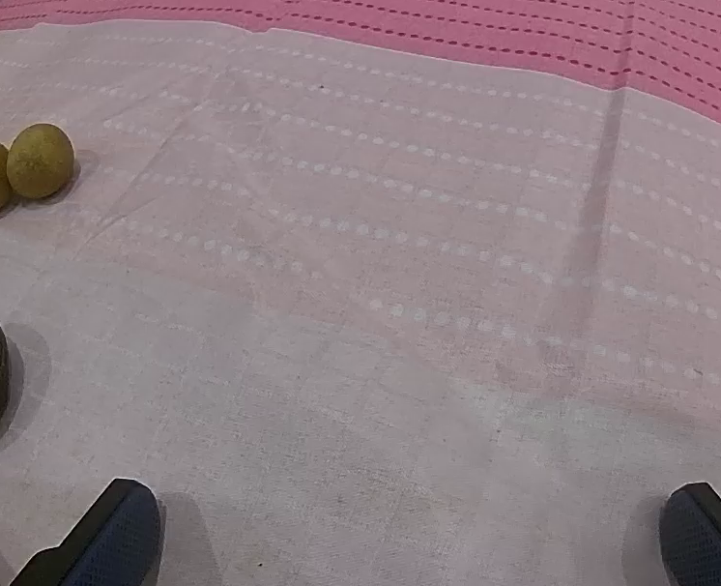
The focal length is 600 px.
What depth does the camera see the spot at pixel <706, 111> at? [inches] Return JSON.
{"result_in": 7.3}

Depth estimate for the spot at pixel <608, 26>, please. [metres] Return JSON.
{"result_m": 0.225}

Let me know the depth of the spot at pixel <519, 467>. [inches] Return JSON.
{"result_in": 4.4}

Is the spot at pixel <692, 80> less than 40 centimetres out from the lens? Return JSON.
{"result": true}

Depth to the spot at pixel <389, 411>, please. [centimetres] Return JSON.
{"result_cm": 12.3}

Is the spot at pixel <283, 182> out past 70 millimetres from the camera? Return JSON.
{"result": true}

